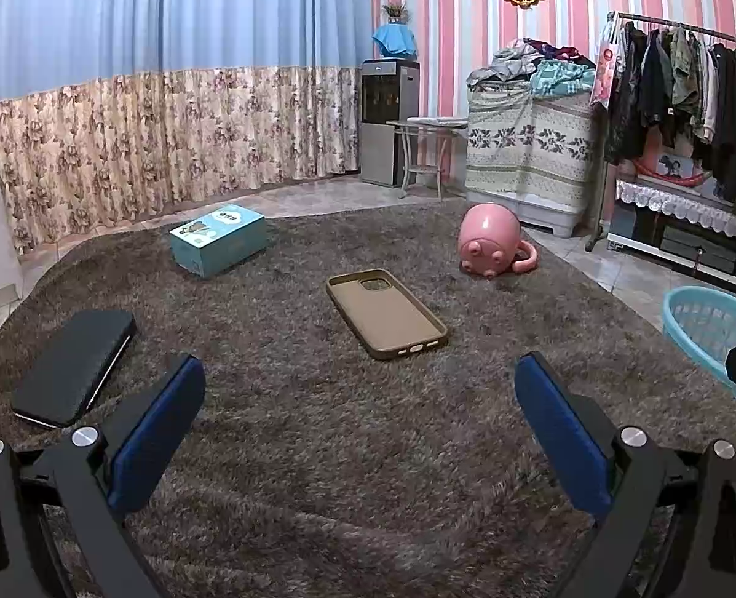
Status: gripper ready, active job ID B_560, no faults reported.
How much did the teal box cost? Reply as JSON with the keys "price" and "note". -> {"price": null, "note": "The price can't be told from the photo."}
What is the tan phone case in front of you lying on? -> The tan phone case is lying on a dark, shaggy rug.
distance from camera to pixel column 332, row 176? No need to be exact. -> 311 cm
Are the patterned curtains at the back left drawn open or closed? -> Drawn closed
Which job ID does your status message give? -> B_560
